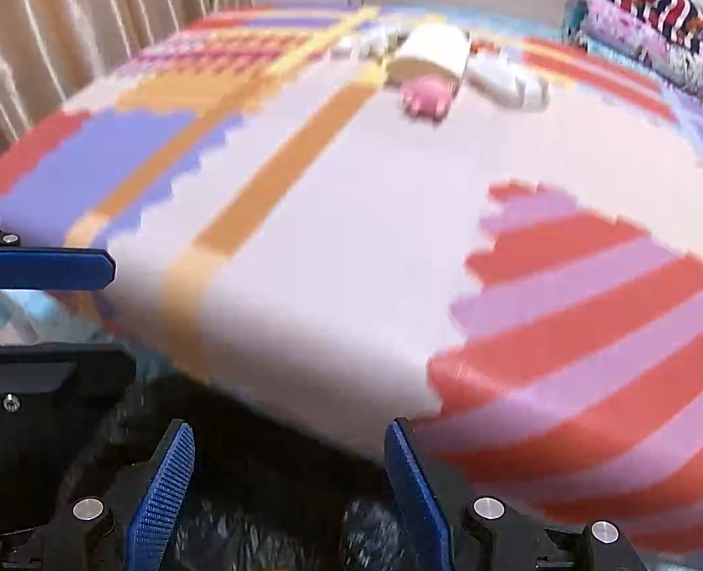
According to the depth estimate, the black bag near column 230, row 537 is 33.2 centimeters from the camera.
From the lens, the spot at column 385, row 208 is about 20.2 centimeters away.
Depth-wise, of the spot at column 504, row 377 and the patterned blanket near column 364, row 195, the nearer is the spot at column 504, row 377.
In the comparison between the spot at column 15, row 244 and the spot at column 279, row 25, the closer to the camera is the spot at column 15, row 244.
